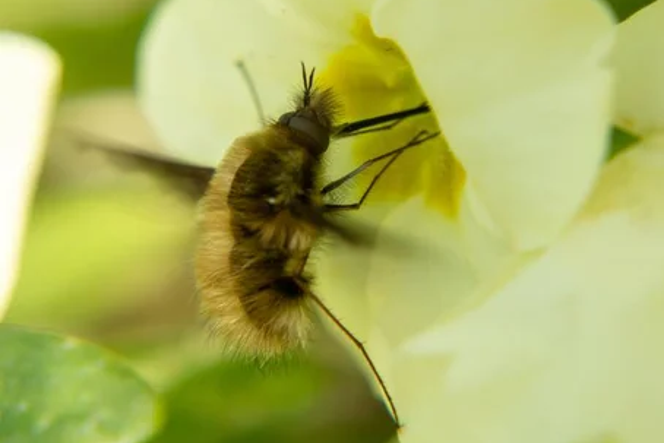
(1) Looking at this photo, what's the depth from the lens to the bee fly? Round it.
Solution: About 3 in.
